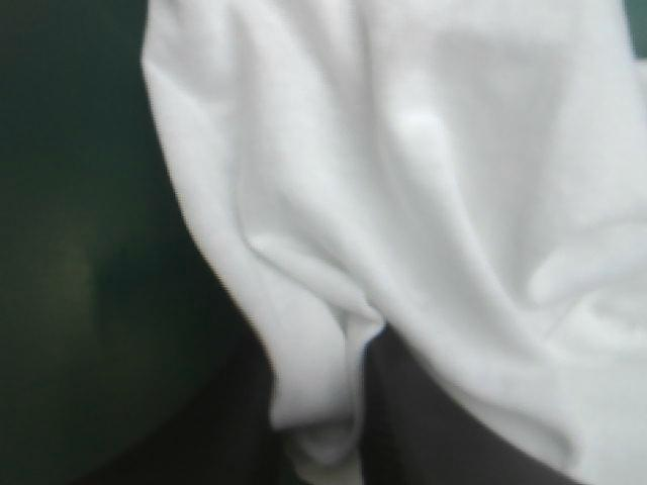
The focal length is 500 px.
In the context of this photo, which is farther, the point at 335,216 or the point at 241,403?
the point at 335,216

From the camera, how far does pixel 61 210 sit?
11.1cm

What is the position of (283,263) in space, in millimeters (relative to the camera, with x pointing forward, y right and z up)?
(107, -8, -10)

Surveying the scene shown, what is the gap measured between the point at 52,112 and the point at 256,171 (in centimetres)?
4.5

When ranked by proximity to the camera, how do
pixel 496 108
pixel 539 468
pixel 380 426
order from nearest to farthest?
pixel 539 468
pixel 380 426
pixel 496 108

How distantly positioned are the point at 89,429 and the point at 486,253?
0.344 ft

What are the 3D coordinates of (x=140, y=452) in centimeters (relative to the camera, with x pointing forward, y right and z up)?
(6.5, -2.3, -3.0)

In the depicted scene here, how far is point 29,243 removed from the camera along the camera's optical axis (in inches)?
4.45

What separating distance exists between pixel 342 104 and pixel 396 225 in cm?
2.8

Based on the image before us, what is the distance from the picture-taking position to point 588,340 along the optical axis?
117 millimetres

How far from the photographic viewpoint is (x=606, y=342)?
4.63 inches

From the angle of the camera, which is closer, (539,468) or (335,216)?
(539,468)

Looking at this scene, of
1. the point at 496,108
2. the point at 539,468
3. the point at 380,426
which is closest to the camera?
the point at 539,468

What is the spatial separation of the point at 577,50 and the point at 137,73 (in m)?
0.091

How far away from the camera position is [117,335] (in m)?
0.119

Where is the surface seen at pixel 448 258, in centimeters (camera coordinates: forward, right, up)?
(10.8, 2.8, -0.9)

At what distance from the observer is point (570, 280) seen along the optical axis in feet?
0.366

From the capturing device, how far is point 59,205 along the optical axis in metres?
0.111

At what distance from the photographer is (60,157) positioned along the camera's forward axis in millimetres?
109

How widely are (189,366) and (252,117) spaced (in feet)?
0.204

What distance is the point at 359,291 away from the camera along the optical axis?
109 mm

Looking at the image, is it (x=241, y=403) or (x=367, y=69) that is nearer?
(x=241, y=403)

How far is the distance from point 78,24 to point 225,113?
0.113 feet
